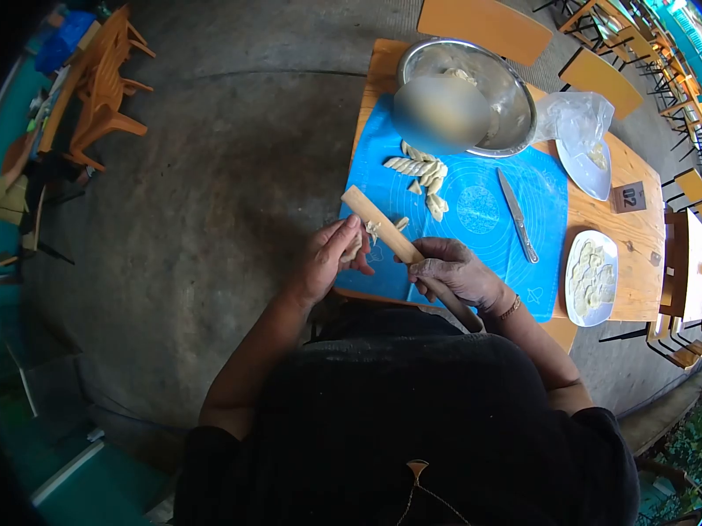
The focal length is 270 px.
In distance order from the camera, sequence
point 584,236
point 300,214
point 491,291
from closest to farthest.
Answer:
point 491,291
point 584,236
point 300,214

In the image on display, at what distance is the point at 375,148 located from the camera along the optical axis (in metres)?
0.470

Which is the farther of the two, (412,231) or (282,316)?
(412,231)

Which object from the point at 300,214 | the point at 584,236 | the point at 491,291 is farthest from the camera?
the point at 300,214

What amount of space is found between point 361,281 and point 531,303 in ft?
1.217

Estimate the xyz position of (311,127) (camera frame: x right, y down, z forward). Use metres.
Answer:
(-0.210, -0.676, 1.219)

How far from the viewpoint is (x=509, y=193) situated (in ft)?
1.532

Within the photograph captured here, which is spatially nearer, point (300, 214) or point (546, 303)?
point (546, 303)

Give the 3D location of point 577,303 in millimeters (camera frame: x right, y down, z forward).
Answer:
(539, 96, 474)

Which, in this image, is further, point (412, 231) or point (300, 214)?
point (300, 214)

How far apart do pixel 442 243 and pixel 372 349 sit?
0.527 feet

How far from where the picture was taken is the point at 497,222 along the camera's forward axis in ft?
1.561

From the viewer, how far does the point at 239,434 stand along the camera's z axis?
19.5cm

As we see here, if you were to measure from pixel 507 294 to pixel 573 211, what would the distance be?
42.6 cm

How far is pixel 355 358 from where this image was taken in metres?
0.238

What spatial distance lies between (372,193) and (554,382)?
424mm

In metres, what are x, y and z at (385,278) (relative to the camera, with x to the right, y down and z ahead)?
(0.060, 0.028, 0.474)

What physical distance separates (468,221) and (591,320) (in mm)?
447

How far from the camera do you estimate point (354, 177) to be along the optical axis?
18.56 inches

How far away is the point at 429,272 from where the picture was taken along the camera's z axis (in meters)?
0.304

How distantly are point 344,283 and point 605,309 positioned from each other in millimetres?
696

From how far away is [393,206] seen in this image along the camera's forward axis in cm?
47.2

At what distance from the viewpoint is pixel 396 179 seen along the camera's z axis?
47.0 centimetres
